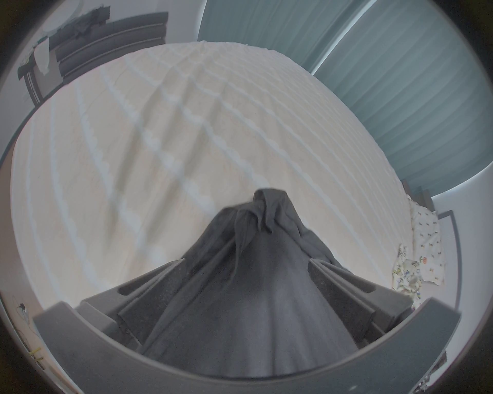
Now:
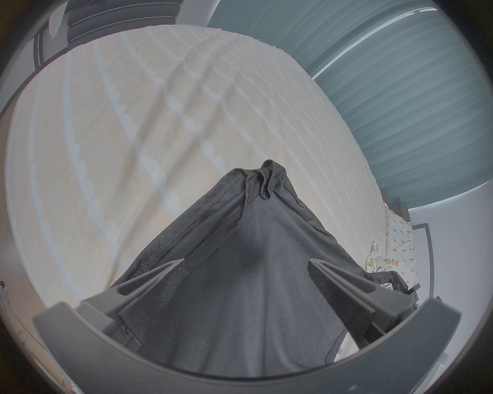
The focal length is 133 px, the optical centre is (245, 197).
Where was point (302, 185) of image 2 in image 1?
[315, 206]
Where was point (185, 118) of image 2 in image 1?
[164, 155]
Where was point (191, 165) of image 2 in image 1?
[174, 212]
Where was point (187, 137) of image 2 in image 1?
[167, 178]
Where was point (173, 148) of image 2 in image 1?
[152, 195]
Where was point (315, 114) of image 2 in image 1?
[321, 113]
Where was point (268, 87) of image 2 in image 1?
[262, 93]
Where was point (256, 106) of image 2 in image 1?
[250, 119]
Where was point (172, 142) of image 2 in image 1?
[151, 187]
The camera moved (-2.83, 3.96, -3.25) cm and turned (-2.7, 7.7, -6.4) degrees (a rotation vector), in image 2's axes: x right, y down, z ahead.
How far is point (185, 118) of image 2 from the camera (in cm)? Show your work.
Match in image 1: (164, 155)
Lens distortion: too large to triangulate
Depth: about 16.1 cm
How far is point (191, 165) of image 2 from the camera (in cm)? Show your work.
Match in image 1: (174, 212)
Lens distortion: too large to triangulate
Depth: about 15.3 cm
